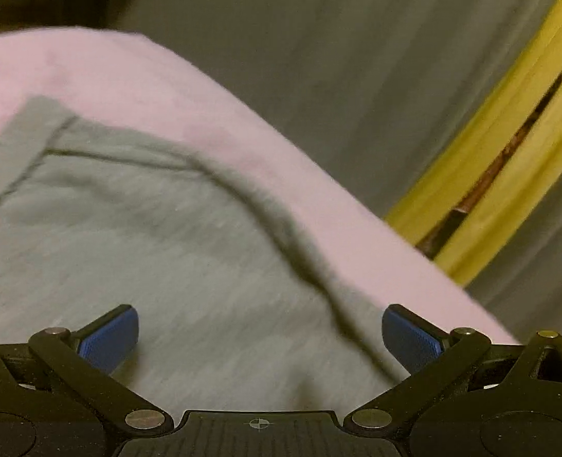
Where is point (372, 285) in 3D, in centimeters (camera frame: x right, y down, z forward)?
(8.3, 5.1, 34.1)

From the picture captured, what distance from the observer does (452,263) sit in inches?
40.95

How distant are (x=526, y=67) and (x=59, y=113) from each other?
969mm

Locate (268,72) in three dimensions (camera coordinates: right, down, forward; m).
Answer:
(-0.033, -0.467, 1.102)

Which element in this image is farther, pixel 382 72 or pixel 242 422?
pixel 382 72

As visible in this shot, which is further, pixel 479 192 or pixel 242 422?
pixel 479 192

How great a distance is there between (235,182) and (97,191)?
0.099 meters

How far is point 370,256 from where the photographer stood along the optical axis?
37.3 cm

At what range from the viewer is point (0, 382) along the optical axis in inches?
2.32

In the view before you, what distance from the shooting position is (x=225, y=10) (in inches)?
42.36

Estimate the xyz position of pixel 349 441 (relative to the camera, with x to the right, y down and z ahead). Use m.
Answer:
(0.012, 0.036, 0.057)

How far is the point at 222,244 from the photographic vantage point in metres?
0.267

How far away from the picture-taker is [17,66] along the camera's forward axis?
0.306 metres

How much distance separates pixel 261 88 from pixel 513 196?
0.794m

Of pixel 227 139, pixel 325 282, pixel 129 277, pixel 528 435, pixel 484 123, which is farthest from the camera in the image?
pixel 484 123

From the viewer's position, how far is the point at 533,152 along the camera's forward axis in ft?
2.671

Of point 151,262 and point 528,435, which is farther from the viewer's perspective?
point 151,262

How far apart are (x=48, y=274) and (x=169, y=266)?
8.0 centimetres

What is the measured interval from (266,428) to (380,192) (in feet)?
3.552

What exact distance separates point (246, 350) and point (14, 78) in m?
0.331

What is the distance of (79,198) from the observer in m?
0.231

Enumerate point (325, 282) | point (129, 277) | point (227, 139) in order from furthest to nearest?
point (227, 139)
point (325, 282)
point (129, 277)

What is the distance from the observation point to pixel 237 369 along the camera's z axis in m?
0.222
